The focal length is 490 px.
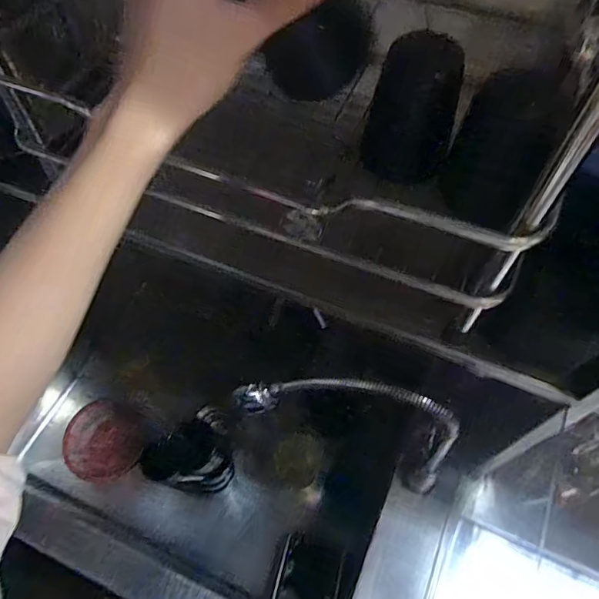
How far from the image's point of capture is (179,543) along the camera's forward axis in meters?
0.962

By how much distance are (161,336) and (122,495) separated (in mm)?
338

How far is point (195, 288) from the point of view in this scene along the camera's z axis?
1100mm

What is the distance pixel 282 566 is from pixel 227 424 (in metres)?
0.287

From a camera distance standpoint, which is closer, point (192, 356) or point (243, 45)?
point (243, 45)

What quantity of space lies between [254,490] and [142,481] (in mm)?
232

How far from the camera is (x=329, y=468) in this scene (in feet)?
3.150

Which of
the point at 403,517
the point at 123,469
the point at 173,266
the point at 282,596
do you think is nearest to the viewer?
the point at 403,517

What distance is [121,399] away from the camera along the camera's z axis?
3.501 feet

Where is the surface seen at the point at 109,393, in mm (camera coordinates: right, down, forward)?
(-417, 207, 1071)

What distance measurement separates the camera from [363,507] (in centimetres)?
92.5

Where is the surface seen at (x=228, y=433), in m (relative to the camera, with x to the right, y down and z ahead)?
(-0.148, 0.280, 1.014)

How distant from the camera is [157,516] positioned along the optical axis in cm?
97.5

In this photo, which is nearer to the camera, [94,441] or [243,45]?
[243,45]

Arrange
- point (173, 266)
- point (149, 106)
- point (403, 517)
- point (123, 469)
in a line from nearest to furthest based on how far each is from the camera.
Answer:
point (149, 106) < point (403, 517) < point (123, 469) < point (173, 266)

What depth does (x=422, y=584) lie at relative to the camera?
2.097 ft

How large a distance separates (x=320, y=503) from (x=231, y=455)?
0.204 meters

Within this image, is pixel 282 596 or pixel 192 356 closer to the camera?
pixel 282 596

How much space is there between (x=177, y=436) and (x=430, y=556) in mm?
576

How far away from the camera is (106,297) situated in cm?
108.6

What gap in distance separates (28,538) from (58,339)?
48.6cm

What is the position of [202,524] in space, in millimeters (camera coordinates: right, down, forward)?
(-193, 450, 972)

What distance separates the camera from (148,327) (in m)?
1.108
